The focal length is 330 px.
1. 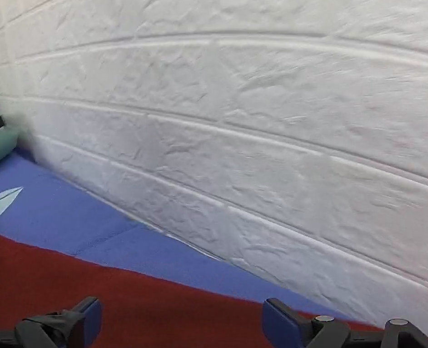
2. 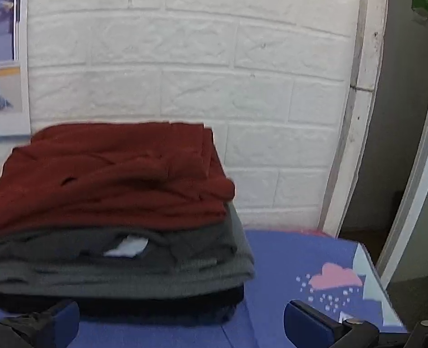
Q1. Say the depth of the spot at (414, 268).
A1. 628 mm

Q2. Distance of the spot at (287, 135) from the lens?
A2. 499 mm

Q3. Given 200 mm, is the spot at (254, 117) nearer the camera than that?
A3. no

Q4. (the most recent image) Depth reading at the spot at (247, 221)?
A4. 531 mm

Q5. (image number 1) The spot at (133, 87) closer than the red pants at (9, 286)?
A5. no

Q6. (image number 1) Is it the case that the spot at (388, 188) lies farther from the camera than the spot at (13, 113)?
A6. no

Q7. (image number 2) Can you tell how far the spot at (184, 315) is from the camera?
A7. 298 mm

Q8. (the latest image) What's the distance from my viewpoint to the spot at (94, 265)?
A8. 268 mm

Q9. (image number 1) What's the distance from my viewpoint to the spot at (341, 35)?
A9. 191 mm

